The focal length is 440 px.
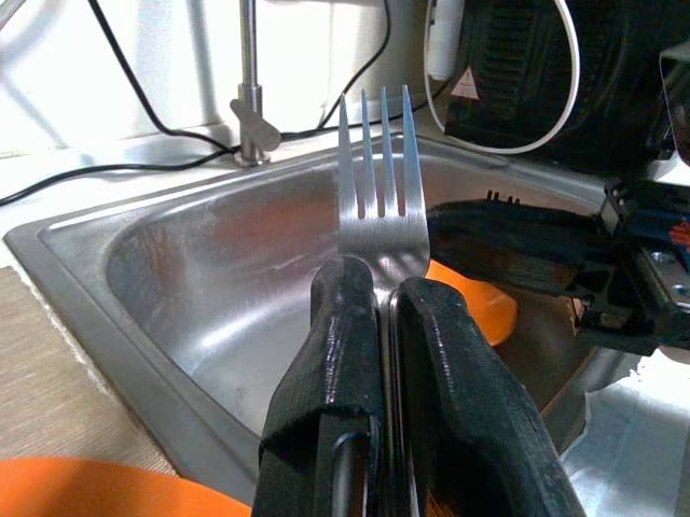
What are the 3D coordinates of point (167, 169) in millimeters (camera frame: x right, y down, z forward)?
(-201, -105, 497)

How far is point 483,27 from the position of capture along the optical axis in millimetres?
588

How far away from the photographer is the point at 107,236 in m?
0.37

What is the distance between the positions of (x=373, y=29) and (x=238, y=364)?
55.1cm

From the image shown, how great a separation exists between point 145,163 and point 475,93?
0.46 m

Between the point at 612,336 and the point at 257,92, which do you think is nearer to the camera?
the point at 612,336

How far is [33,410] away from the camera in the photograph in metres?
0.21

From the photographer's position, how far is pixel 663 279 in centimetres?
13.9

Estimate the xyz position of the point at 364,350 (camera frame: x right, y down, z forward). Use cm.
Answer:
(0.4, 1.5, 7.1)

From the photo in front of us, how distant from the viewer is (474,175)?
590 millimetres

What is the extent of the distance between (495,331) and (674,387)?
0.30 metres

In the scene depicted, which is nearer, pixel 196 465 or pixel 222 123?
pixel 196 465

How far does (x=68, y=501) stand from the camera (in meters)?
0.16

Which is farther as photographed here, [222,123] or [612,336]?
[222,123]

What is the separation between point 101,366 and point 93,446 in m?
0.06

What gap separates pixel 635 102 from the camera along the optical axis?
50.4 centimetres

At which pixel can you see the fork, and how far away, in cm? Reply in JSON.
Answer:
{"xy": [378, 195], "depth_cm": 13.0}

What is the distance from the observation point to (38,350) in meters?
0.25
